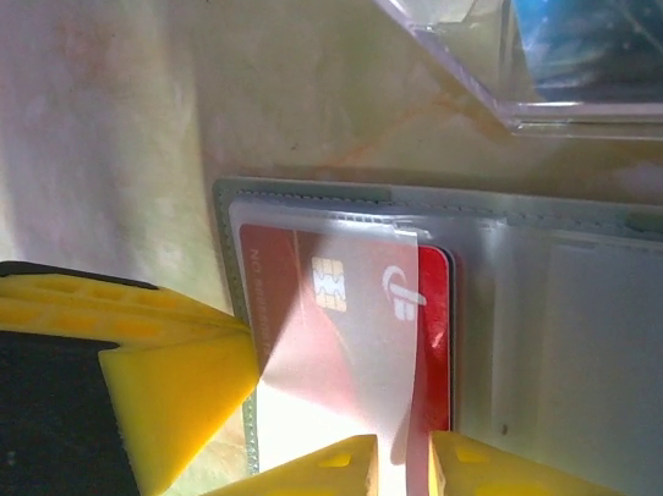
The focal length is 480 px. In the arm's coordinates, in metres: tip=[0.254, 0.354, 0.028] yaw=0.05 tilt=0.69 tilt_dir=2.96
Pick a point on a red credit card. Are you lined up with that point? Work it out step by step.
Red credit card: at (434, 329)
Where the gripper would land if lowered straight down: (416, 444)
Offset right in the picture ≈ 0.004 m
Offset up in the picture ≈ 0.027 m
Picture right, in the arm's axes = (cos(yaw), sin(yaw)) = (cos(0.05), sin(0.05)) = (0.999, 0.050)
Picture up, in the arm's axes = (-sin(yaw), cos(yaw)) = (-0.050, 0.999)
Move = offset right × picture right + offset up × picture up = 0.004 × (0.999, 0.050) + 0.027 × (-0.050, 0.999) = (0.003, 0.027) m
Target = tip + move = (0.254, 0.354) + (0.003, 0.027) = (0.257, 0.381) m
Distance to move = √(0.003² + 0.027²) = 0.027 m
Lined up (within 0.02 m)? 0.027 ≥ 0.02, so no
